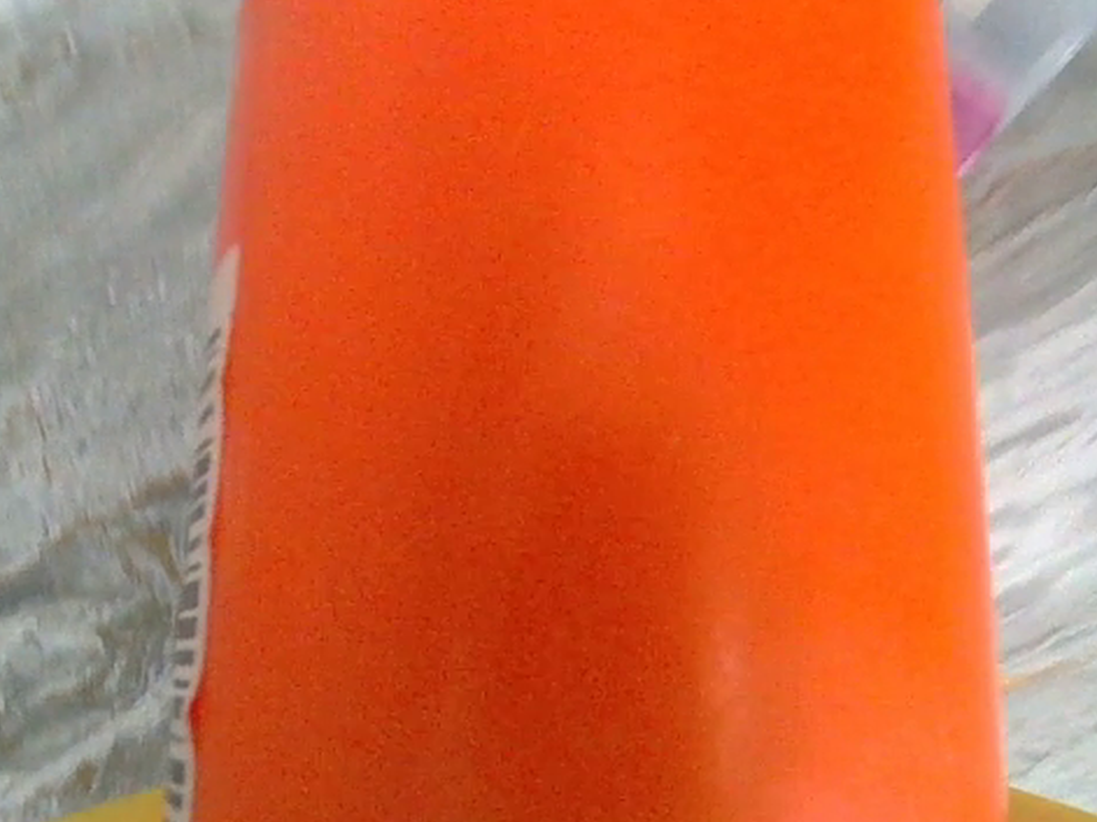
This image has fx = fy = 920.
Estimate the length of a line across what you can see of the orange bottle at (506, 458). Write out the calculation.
Physical size ≈ 5.2 cm
Edges: (222, 458), (979, 458)
Size in pixels = 979 - 222 = 757 px
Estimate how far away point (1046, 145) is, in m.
0.18
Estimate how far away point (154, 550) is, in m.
0.19
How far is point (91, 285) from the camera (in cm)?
20.8
